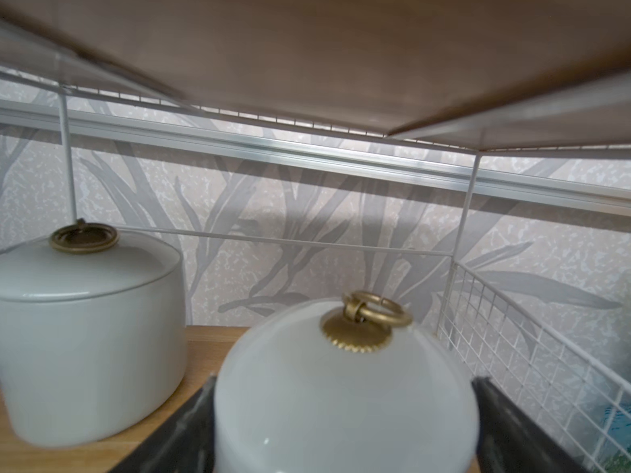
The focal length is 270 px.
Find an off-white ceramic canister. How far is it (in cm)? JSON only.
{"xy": [82, 296], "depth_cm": 11.3}
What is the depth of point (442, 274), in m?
0.413
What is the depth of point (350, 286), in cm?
43.3
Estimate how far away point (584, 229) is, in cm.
37.5
